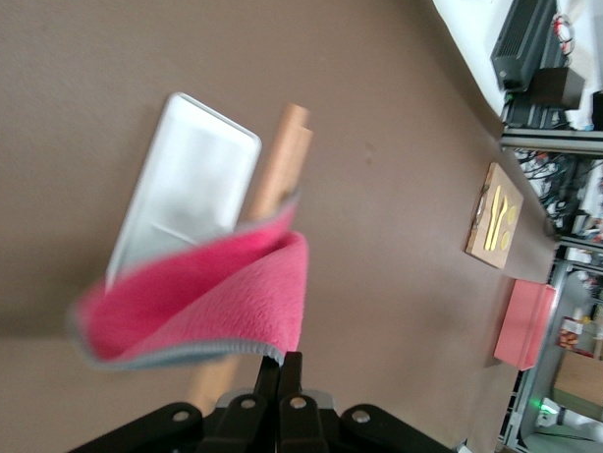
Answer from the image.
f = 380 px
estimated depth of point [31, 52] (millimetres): 266
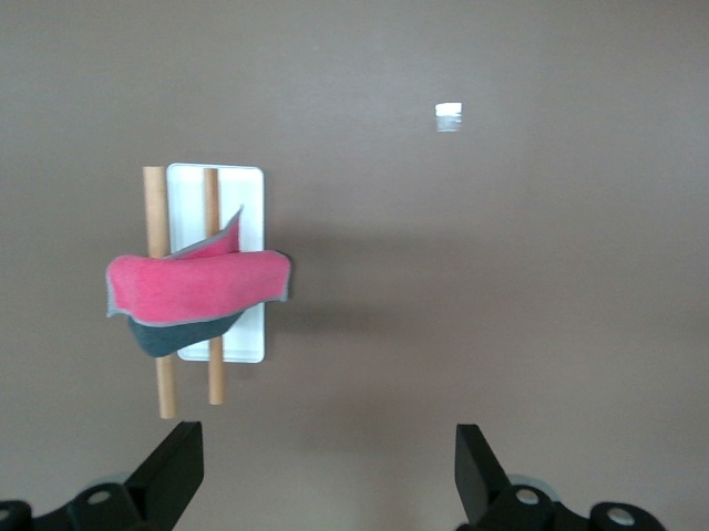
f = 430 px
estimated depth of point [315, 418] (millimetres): 570
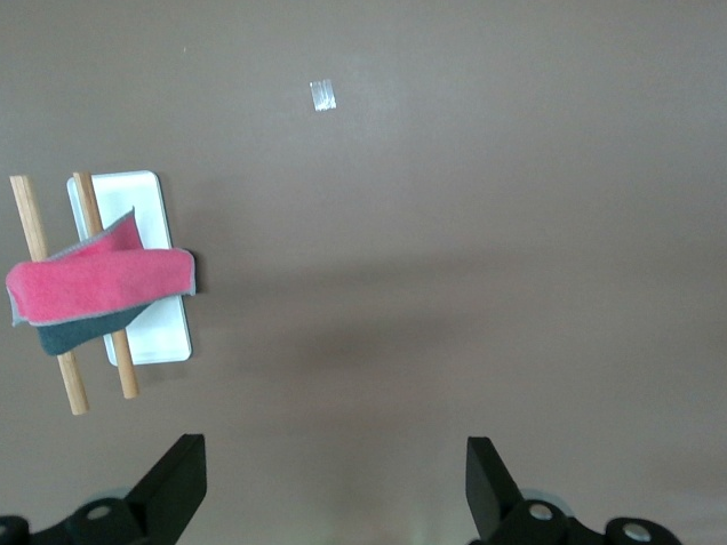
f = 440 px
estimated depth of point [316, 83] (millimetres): 507
